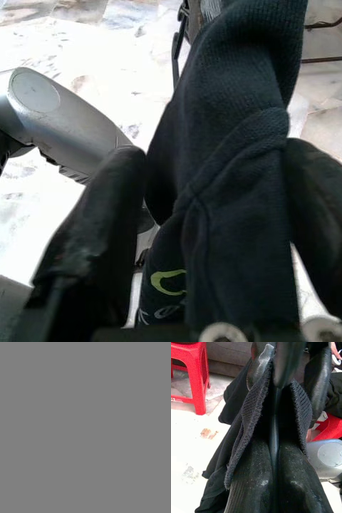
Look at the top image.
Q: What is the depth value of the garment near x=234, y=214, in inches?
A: approx. 3.1 in
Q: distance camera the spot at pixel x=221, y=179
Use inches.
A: approx. 3.3 in
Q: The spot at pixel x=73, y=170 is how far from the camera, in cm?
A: approx. 35.3 cm
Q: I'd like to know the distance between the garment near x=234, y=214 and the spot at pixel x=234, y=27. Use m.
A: approx. 0.056 m
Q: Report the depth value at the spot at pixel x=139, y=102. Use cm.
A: approx. 117.4 cm
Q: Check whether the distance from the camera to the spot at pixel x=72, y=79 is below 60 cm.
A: no
